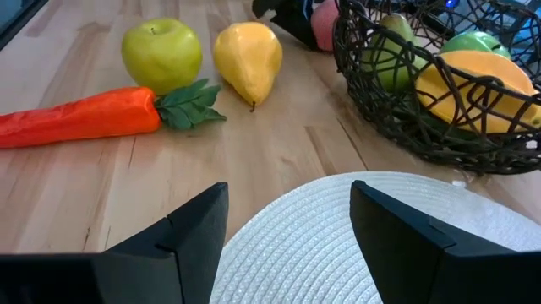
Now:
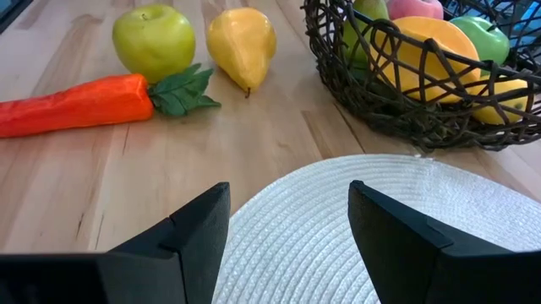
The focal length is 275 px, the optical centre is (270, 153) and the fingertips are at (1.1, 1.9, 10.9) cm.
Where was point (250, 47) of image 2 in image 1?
[256, 62]
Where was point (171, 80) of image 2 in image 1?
[178, 94]
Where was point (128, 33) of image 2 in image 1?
[137, 46]
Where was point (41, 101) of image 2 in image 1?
[51, 113]
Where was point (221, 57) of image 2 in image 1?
[227, 70]
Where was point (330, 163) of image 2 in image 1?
[334, 179]
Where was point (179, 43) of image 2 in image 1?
[186, 56]
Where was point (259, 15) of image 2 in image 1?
[266, 31]
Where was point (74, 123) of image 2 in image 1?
[82, 135]
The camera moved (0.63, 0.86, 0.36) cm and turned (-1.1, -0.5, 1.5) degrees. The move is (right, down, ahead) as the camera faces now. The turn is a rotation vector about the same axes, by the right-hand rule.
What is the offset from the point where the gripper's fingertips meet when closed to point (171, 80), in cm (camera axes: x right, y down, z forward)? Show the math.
Match in image 1: (178, 94)
Lens distortion: small
Without the rotation = (178, 94) rotated by (1.1, 0.5, -1.5) degrees = (179, 91)
Disparity in y = 91 - 80 = 11 px
Pixels from centre = 91 - 153 = -62 px
Depth = (focal length * move down - pixels from centre * move ahead) / disparity = (275 * 0.86 - (-62) * 0.36) / 11 = (236.5 - (-22.32)) / 11 = 258.82 / 11 = 23.5 cm
Right of the camera = (x - centre x) * depth / focal length = (171 - 270) * 23.5 / 275 = -8.5 cm
Down from the camera = (y - centre y) * depth / focal length = (80 - 153) * 23.5 / 275 = -6.2 cm
Offset = (right, down, depth) - fingertips = (-8.5, -6.2, 23.5) - (1.1, 1.9, 10.9) = (-9.6, -8.1, 12.6) cm
Between the fingers? no
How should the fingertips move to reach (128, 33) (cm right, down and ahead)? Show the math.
Match in image 1: (137, 46)
Lens distortion: small
Without the rotation = (137, 46) rotated by (1.1, 0.5, -1.5) degrees = (136, 44)
Disparity in y = 44 - 33 = 11 px
Pixels from centre = 44 - 153 = -109 px
Depth = (focal length * move down - pixels from centre * move ahead) / disparity = (275 * 0.86 - (-109) * 0.36) / 11 = (236.5 - (-39.24)) / 11 = 275.74 / 11 = 25.1 cm
Right of the camera = (x - centre x) * depth / focal length = (128 - 270) * 25.1 / 275 = -13.0 cm
Down from the camera = (y - centre y) * depth / focal length = (33 - 153) * 25.1 / 275 = -11.0 cm
Offset = (right, down, depth) - fingertips = (-13.0, -11.0, 25.1) - (1.1, 1.9, 10.9) = (-14.1, -12.9, 14.2) cm
Between the fingers? no
